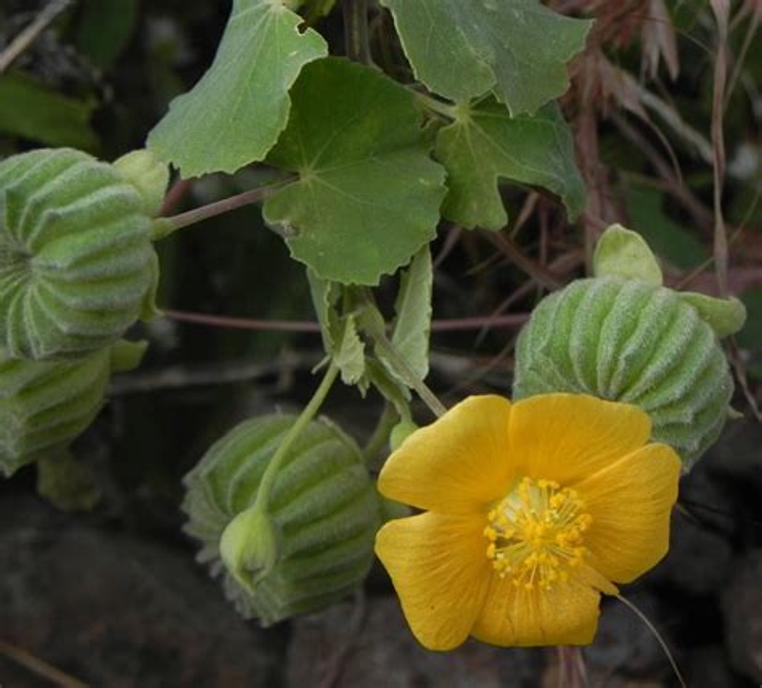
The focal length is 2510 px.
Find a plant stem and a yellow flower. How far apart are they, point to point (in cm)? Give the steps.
Plant stem: at (293, 438), depth ≈ 23.6 cm
Yellow flower: at (524, 516), depth ≈ 22.3 cm
Difference in the image plane ≈ 2.2 cm
Depth difference = 23.6 - 22.3 = 1.3 cm
Total distance = √(difference in the image plane² + depth difference²) = √(2.2² + 1.3²) = 2.6 cm
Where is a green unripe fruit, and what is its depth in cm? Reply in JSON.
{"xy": [635, 346], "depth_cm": 22.1}
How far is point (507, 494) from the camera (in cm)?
22.4
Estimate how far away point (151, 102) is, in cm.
33.3
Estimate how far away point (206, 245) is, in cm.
33.1
